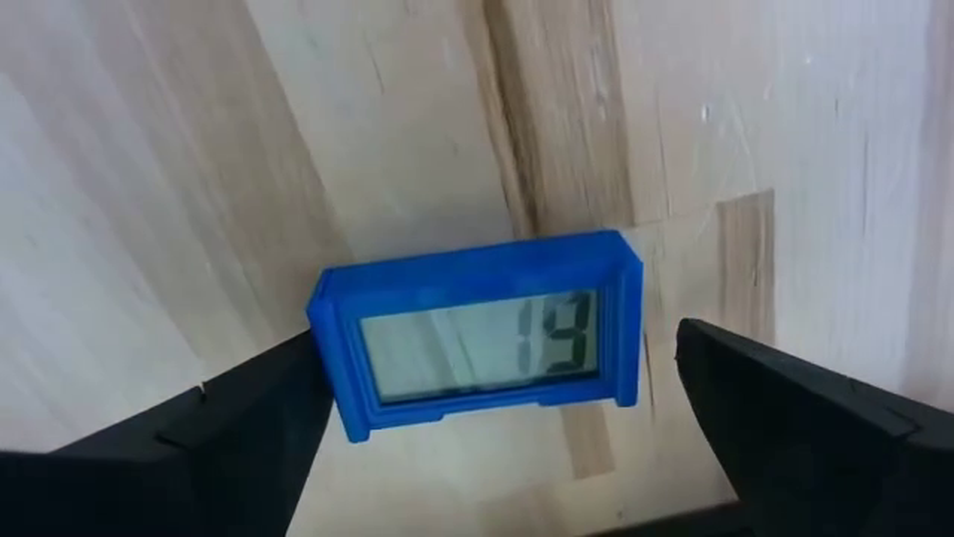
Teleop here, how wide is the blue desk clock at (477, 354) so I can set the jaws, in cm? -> 4 cm.
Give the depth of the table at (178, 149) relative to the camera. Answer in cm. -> 9 cm.
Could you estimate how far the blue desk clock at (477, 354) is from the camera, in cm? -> 10 cm.
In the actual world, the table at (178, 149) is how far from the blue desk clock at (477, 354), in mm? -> 73 mm.
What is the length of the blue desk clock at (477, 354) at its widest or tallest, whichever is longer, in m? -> 0.06 m.
